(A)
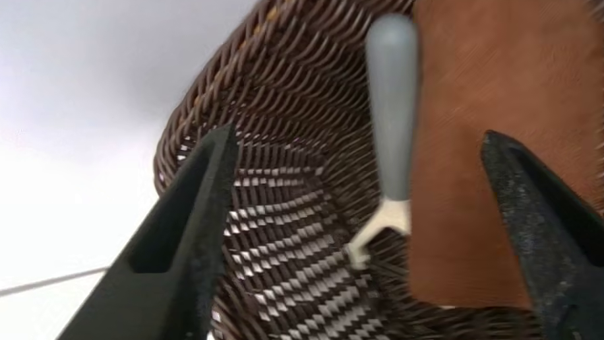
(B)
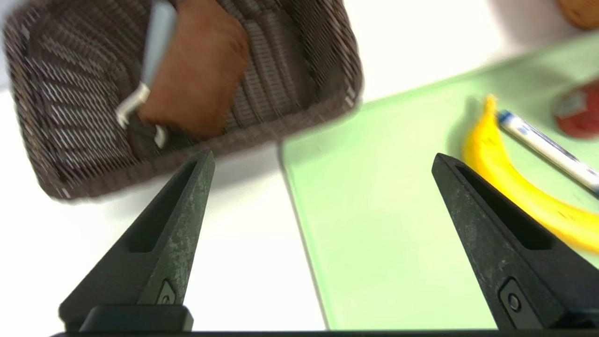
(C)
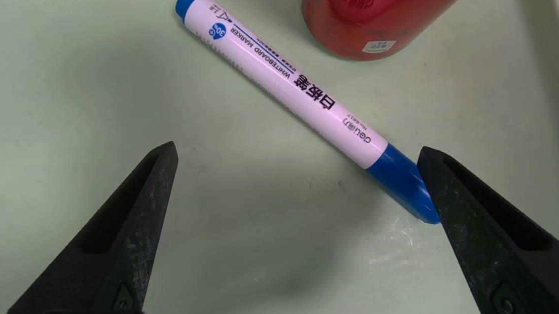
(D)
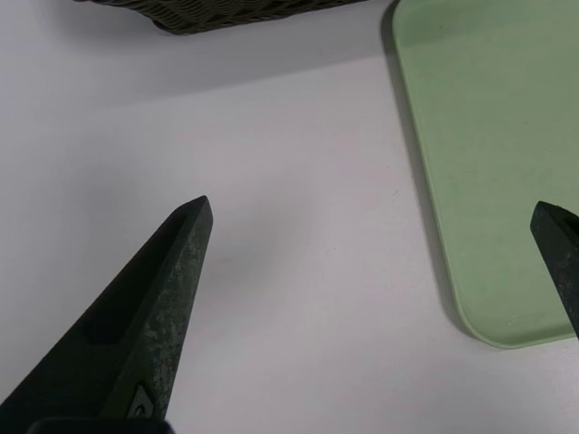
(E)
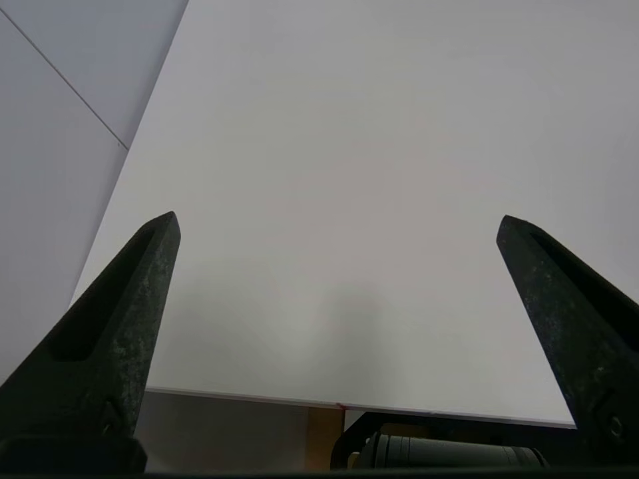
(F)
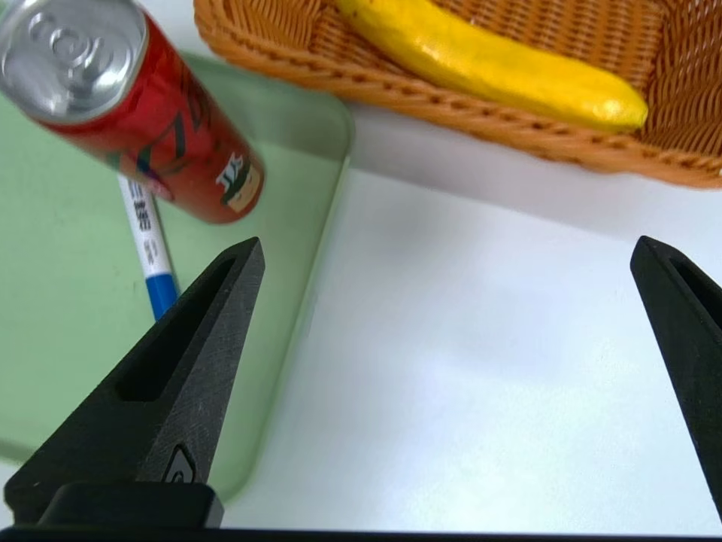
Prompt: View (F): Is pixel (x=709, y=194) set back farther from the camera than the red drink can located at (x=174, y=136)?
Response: yep

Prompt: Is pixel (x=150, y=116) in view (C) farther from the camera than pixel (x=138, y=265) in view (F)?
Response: nope

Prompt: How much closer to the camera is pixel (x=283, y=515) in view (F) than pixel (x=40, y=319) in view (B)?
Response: 6.9 centimeters

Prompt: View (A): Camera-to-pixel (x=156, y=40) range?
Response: about 20.7 centimeters

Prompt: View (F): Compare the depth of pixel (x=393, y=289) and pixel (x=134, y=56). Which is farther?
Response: pixel (x=393, y=289)

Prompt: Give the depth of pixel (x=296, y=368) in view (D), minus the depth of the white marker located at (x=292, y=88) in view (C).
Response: 15.5 centimeters

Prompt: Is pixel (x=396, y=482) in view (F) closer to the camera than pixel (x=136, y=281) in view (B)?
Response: nope

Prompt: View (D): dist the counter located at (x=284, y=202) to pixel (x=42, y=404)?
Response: about 25.2 centimeters

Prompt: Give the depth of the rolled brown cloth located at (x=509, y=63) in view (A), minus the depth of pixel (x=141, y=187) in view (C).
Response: 5.5 centimeters

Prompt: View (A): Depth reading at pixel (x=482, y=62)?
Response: about 15.3 centimeters

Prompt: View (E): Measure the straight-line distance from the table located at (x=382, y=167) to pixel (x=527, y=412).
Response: about 16.9 centimeters

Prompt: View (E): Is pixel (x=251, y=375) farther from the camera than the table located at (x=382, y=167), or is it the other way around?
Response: the table located at (x=382, y=167)

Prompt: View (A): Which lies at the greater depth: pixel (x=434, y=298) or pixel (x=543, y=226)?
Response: pixel (x=434, y=298)

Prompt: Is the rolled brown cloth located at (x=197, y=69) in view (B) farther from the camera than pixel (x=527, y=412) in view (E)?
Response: yep

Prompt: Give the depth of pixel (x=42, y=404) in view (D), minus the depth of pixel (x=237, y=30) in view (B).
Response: -24.2 centimeters

